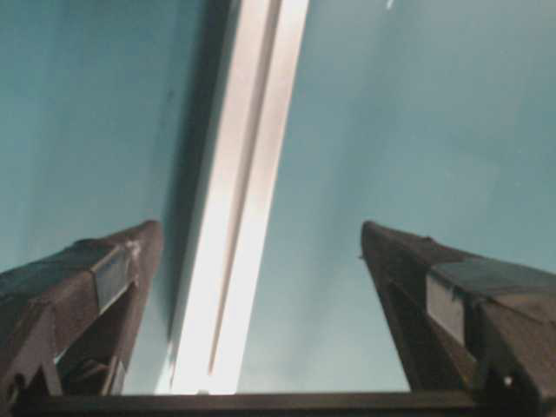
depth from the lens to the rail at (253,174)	301 mm
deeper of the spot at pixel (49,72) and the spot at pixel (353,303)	the spot at pixel (353,303)
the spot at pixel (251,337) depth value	335 mm
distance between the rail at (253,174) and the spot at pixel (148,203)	64 mm
